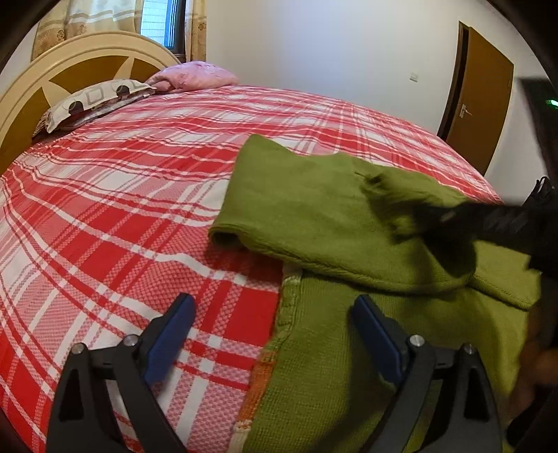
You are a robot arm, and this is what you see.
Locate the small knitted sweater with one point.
Not in view

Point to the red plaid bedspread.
[122, 195]

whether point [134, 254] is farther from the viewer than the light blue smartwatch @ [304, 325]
No light blue smartwatch in this image

